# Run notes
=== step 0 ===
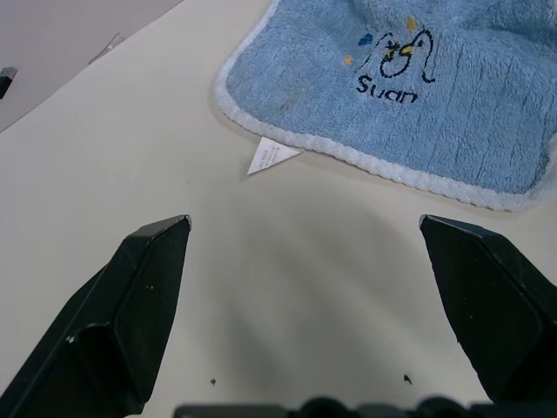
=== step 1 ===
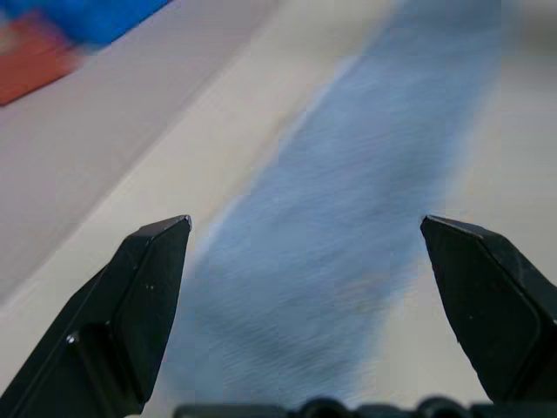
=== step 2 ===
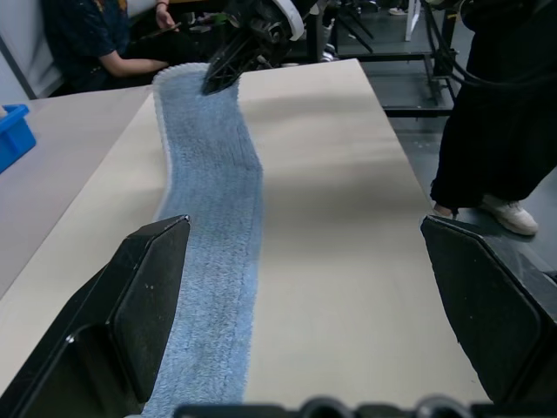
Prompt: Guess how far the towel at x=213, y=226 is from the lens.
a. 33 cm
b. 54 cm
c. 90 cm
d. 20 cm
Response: a

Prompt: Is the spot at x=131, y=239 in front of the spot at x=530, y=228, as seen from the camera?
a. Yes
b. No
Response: a

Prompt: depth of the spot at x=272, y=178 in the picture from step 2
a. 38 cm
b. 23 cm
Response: a

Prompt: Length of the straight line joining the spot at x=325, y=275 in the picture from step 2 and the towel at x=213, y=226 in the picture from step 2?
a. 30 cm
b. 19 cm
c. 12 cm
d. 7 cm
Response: c

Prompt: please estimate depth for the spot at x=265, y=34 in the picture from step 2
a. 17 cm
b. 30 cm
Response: b

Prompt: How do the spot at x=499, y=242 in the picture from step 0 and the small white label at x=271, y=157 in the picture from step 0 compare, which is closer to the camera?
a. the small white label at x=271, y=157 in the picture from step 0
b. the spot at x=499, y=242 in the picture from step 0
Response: b

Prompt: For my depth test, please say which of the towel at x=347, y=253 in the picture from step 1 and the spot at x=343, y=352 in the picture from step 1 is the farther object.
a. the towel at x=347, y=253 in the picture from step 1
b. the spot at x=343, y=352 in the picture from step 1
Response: a

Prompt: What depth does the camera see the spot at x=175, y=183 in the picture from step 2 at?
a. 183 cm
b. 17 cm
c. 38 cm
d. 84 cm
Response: c

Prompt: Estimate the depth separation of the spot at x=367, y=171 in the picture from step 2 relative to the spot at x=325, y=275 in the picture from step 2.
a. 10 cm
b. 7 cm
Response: a

